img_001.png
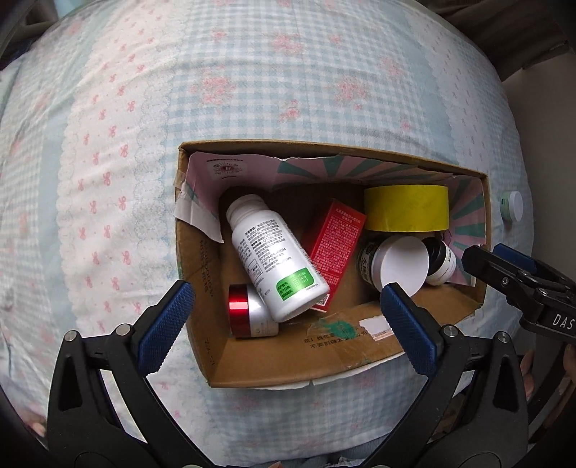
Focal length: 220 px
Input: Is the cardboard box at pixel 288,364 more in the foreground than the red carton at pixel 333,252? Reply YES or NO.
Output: YES
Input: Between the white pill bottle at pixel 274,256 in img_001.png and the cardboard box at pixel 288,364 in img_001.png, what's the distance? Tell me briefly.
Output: approx 9.0 cm
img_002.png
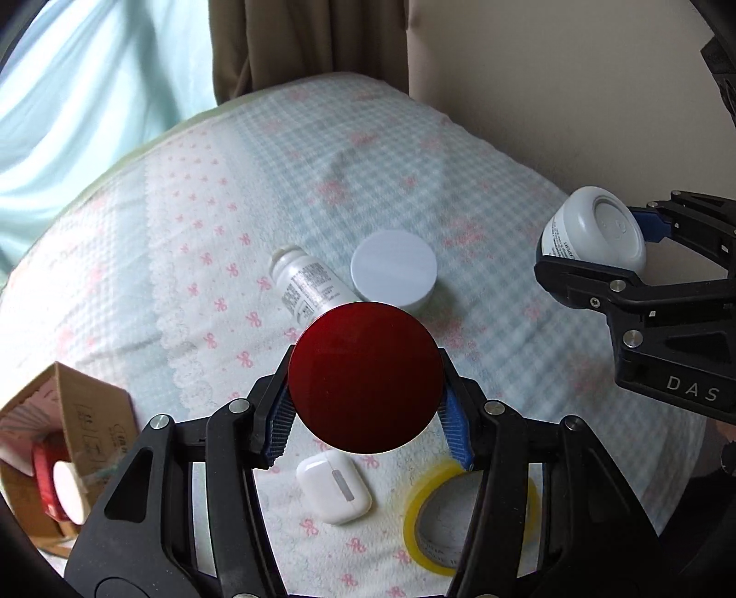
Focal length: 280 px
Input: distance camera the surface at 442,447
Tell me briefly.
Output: Around 18.4 cm.
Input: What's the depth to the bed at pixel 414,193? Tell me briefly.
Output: Somewhere near 30.4 cm.
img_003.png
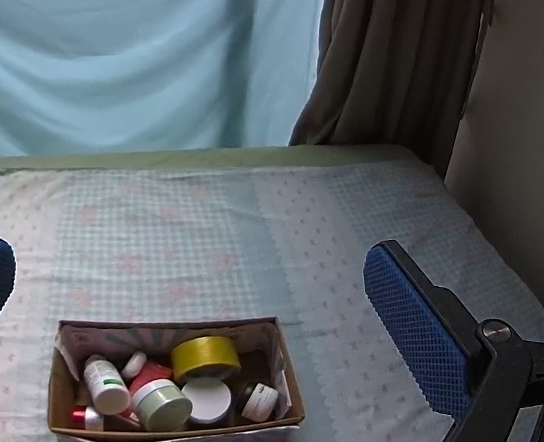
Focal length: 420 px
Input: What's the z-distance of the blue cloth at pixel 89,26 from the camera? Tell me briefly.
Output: Around 90.5 cm.
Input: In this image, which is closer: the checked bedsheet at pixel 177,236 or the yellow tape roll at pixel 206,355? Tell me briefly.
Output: The yellow tape roll is in front.
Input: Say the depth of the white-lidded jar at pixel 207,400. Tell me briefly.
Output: Roughly 53.1 cm from the viewpoint.
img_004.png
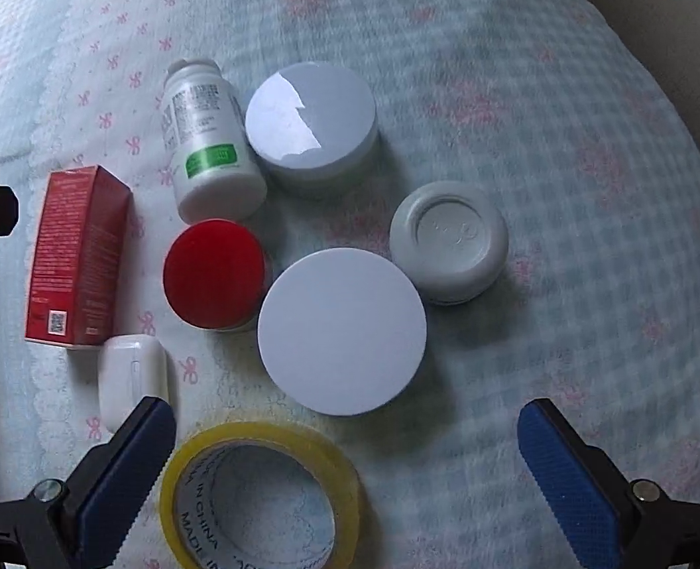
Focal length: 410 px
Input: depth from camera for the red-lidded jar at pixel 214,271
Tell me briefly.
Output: Depth: 17.9 cm.
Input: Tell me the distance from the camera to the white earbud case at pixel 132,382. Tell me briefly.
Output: That's 19.1 cm.
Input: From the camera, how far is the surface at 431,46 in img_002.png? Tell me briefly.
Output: Close to 49.0 cm.
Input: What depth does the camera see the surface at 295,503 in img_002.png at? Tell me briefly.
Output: About 16.1 cm.
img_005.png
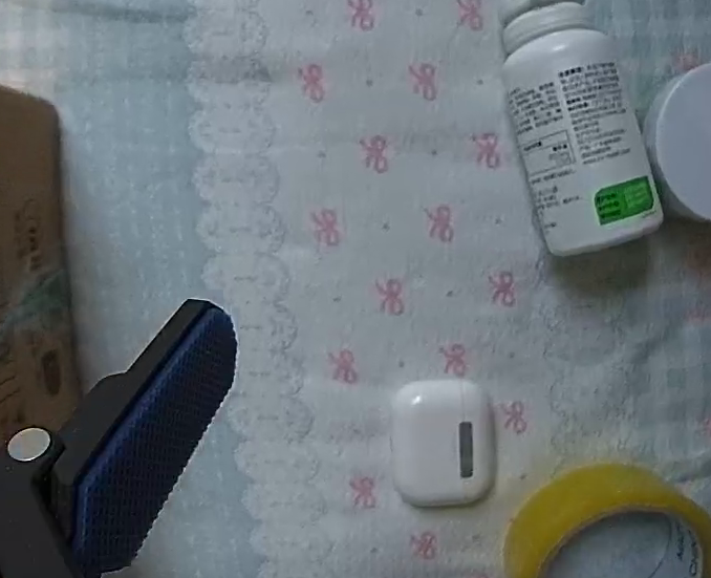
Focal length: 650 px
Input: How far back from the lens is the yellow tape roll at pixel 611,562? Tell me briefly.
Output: Depth: 28.8 cm.
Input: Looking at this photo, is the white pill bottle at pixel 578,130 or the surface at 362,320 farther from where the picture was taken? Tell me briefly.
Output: the surface at 362,320
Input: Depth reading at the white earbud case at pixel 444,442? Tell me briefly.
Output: Somewhere near 26.9 cm.
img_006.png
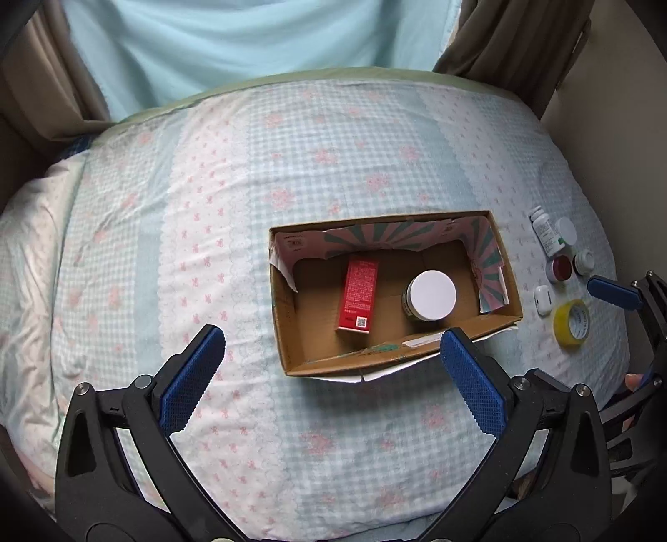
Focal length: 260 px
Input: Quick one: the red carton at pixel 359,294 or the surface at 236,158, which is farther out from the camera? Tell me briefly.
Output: The surface at 236,158 is deeper.
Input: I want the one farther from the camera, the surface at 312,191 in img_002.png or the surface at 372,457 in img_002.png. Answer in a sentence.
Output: The surface at 312,191 in img_002.png is the more distant one.
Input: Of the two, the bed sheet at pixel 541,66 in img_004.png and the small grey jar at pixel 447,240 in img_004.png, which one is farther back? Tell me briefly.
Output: The more distant is the bed sheet.
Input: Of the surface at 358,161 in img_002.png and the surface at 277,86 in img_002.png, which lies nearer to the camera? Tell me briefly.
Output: the surface at 358,161 in img_002.png
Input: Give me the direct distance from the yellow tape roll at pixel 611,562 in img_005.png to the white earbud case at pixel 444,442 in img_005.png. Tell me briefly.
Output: 11.5 cm or so.
